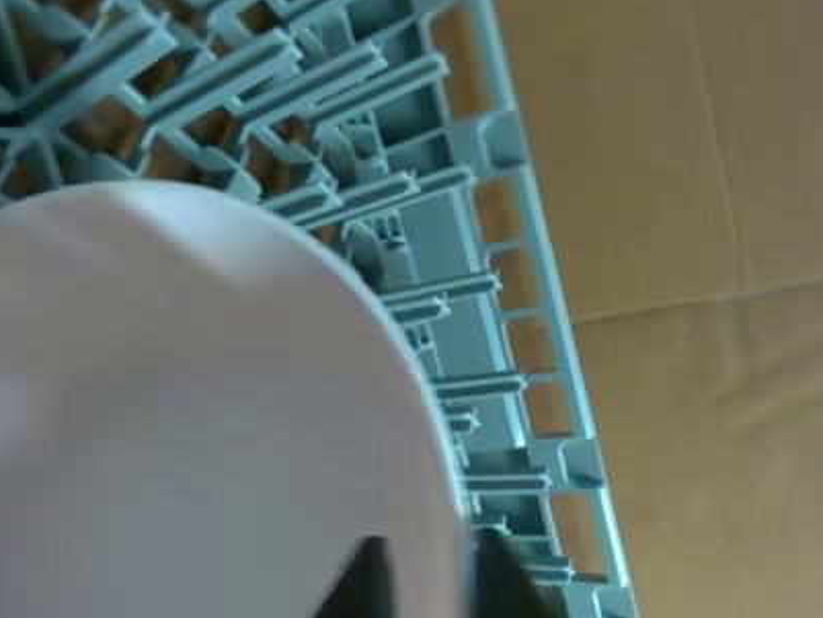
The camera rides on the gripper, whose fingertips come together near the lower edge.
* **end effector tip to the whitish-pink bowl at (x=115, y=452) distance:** 72 mm
